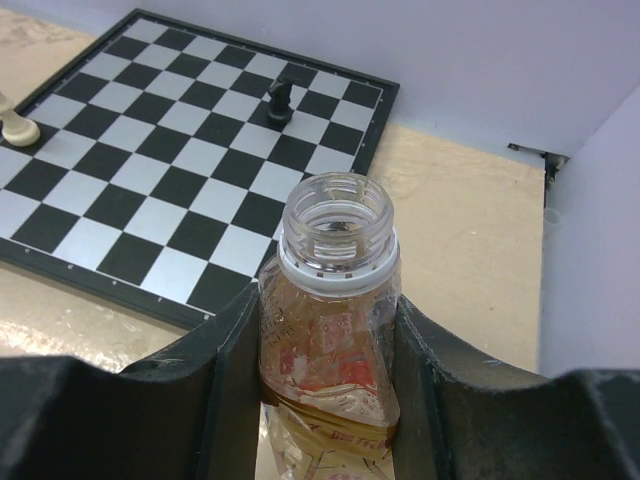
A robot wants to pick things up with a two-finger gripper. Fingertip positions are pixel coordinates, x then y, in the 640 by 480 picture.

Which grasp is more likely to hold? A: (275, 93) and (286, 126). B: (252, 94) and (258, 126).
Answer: A

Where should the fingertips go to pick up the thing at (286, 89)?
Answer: [[260, 113], [300, 106]]

